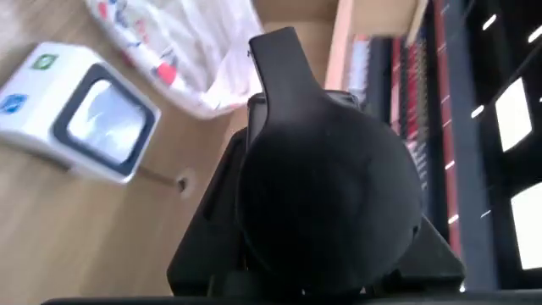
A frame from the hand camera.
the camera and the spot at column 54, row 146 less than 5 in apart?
No.
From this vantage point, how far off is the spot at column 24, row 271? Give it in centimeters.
About 27.3 cm from the camera.
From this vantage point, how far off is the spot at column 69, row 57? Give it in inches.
Estimated at 9.2 in.
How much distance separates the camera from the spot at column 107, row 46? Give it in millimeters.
325 mm, roughly.
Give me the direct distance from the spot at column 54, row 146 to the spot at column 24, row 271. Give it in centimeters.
Approximately 14.9 cm.
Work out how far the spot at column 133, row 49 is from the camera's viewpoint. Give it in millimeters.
Looks like 300 mm.
